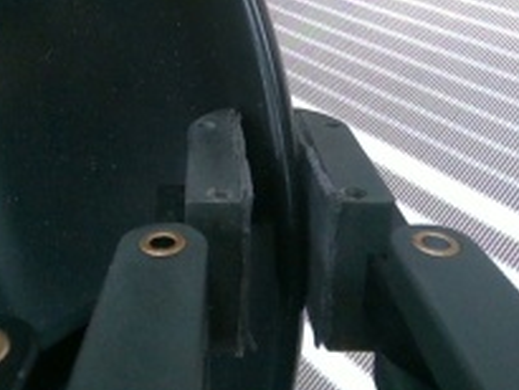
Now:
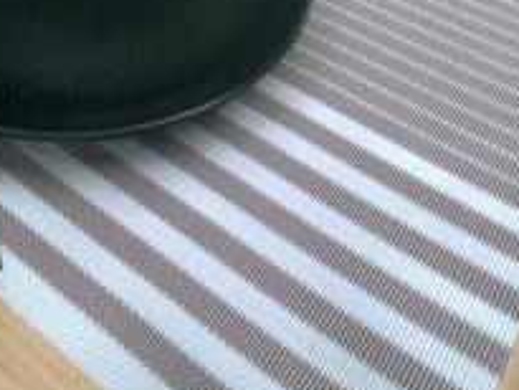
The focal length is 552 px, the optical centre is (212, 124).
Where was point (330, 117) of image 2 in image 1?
out of view
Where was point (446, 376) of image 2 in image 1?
out of view
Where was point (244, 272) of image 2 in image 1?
out of view
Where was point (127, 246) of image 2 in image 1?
out of view
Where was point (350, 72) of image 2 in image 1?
out of view
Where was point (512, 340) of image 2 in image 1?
out of view
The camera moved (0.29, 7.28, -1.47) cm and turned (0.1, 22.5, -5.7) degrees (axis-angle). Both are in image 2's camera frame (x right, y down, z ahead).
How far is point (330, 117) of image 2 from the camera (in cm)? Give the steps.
Same point in image 1: out of view, so can't triangulate
Depth ≈ 24.9 cm
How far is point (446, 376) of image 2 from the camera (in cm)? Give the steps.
Same point in image 1: out of view, so can't triangulate
Depth ≈ 18.4 cm
